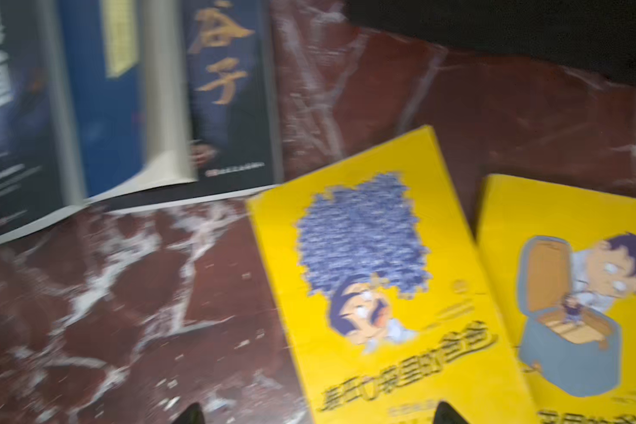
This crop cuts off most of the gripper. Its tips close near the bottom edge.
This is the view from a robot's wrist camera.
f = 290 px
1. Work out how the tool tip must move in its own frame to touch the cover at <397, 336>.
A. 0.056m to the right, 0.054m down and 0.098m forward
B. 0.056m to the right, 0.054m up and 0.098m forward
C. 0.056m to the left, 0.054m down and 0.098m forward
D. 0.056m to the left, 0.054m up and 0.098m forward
A
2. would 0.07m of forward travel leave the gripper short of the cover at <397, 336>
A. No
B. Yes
B
